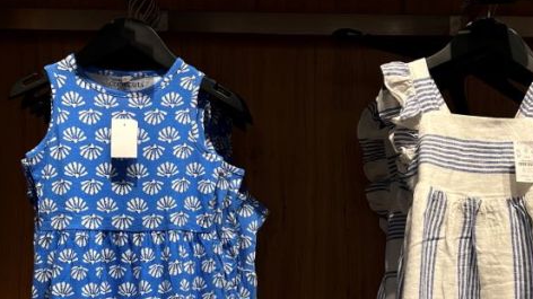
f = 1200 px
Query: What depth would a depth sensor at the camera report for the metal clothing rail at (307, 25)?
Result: 1.88 m
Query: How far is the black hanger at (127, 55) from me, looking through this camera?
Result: 1.81 m
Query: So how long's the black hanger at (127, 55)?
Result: 0.33 m
